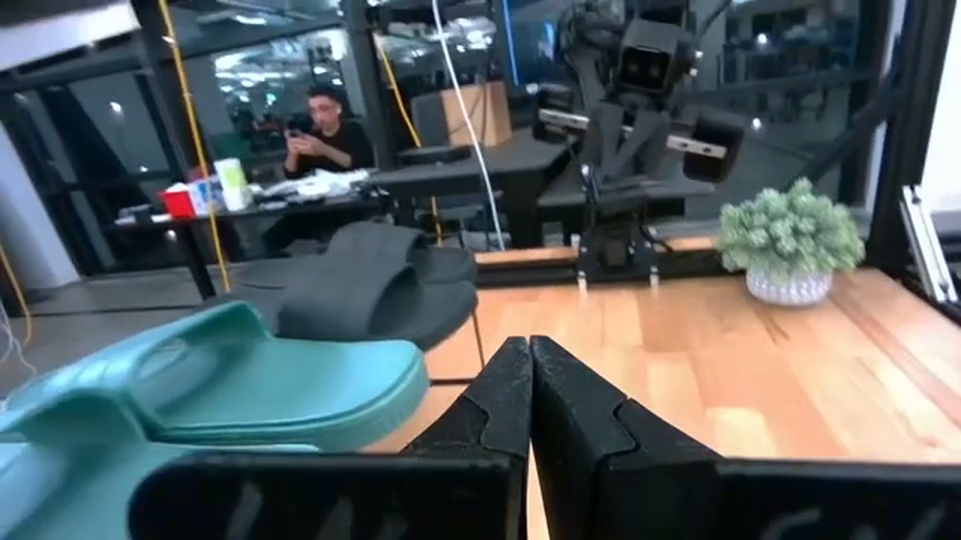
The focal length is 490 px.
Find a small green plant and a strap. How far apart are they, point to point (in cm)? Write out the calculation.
Small green plant: at (789, 231), depth ≈ 55.2 cm
Strap: at (332, 300), depth ≈ 33.5 cm
Gap across the image ≈ 45.7 cm
Depth gap = 55.2 - 33.5 = 21.7 cm
Distance = √(gap across the image² + depth gap²) = √(45.7² + 21.7²) = 50.6 cm
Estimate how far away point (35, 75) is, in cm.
353.6
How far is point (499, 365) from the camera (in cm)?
8.7
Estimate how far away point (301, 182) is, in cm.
225.8
